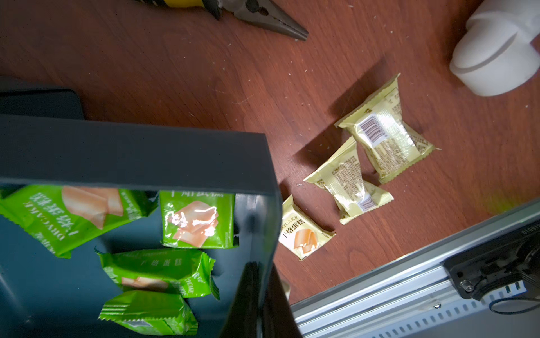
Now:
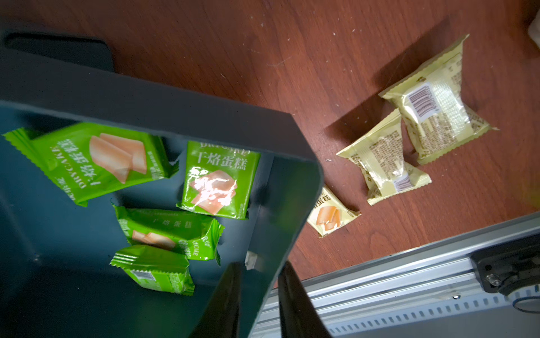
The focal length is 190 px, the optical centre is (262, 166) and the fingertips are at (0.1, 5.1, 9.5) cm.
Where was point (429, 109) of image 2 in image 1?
[379, 136]
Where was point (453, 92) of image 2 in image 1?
[396, 120]
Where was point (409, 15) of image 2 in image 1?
[352, 57]
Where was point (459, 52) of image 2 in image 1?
[395, 87]
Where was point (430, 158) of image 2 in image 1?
[389, 177]
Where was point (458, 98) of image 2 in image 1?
[401, 125]
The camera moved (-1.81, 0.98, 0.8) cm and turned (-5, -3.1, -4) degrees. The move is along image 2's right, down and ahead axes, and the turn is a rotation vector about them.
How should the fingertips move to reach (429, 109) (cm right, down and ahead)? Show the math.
In image 1: (379, 136)
Lens distortion: small
Corrected for the turn = (379, 136) rotated by (5, 3.1, 4) degrees = (398, 126)
Parallax in x = 398 - 429 = -31 px
Pixels from centre = 398 - 262 = 136 px
Depth = (focal length * move right - pixels from centre * move ahead) / parallax = (190 * (-1.81) - 136 * 0.8) / (-31) = (-343.9 - 108.8) / (-31) = -452.7 / (-31) = 14.6 cm
Right of the camera ≈ 12.9 cm
Down from the camera ≈ -4.1 cm
From the fingertips = (right, down, depth) - fingertips = (12.9, -4.1, 14.6) - (0.1, 5.1, 9.5) = (12.8, -9.2, 5.1) cm
Is that point where the fingertips would close? no
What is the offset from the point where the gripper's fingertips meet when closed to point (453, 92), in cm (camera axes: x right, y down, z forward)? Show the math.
In image 1: (396, 120)
Lens distortion: small
Corrected for the turn = (396, 120) rotated by (5, 3.1, 4) degrees = (419, 110)
Parallax in x = 419 - 453 = -34 px
Pixels from centre = 419 - 262 = 157 px
Depth = (focal length * move right - pixels from centre * move ahead) / parallax = (190 * (-1.81) - 157 * 0.8) / (-34) = (-343.9 - 125.6) / (-34) = -469.5 / (-34) = 13.8 cm
Right of the camera ≈ 14.0 cm
Down from the camera ≈ -5.1 cm
From the fingertips = (right, down, depth) - fingertips = (14.0, -5.1, 13.8) - (0.1, 5.1, 9.5) = (13.9, -10.2, 4.3) cm
Is that point where the fingertips would close? no
